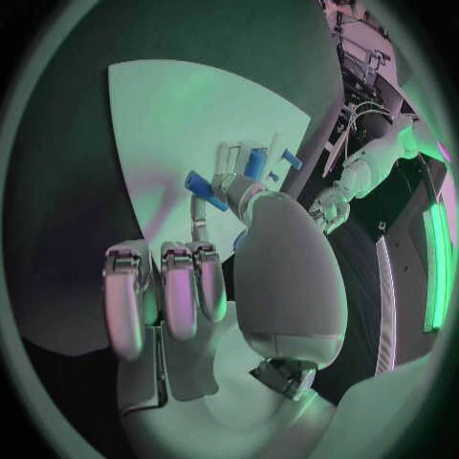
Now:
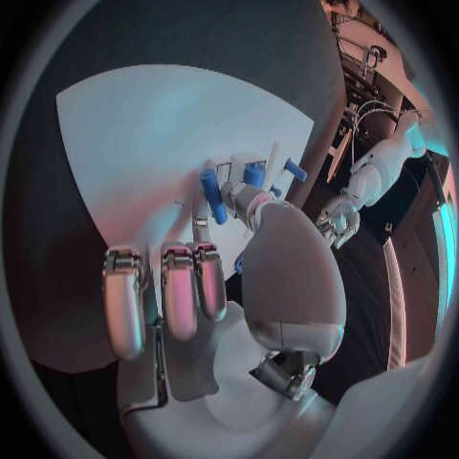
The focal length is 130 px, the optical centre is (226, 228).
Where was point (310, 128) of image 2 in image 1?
[307, 123]
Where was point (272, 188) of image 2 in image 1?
[270, 174]
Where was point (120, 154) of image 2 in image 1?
[156, 129]
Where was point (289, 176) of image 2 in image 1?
[286, 164]
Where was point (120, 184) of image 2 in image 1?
[153, 154]
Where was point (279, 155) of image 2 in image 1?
[278, 145]
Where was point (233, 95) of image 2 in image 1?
[244, 92]
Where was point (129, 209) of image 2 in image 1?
[156, 177]
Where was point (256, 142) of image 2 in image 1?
[259, 132]
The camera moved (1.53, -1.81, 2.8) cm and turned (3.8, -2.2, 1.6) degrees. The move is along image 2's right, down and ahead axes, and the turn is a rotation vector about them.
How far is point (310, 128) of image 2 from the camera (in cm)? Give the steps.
Same point in image 1: (307, 123)
Lens distortion: too large to triangulate
Depth by eye ≈ 22.7 cm
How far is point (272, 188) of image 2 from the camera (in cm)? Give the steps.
Same point in image 1: (270, 174)
Lens distortion: too large to triangulate
Depth by eye ≈ 22.7 cm
